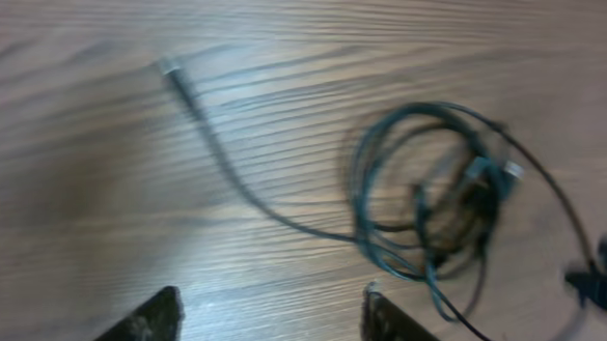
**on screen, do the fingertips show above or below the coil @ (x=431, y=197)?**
below

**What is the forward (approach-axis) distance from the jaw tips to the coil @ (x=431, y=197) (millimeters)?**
216 millimeters

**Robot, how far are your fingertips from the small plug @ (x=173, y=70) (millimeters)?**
196 millimeters

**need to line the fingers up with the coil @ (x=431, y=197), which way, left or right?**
right

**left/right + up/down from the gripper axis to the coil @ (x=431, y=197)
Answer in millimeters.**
right 150 millimeters and down 79 millimeters

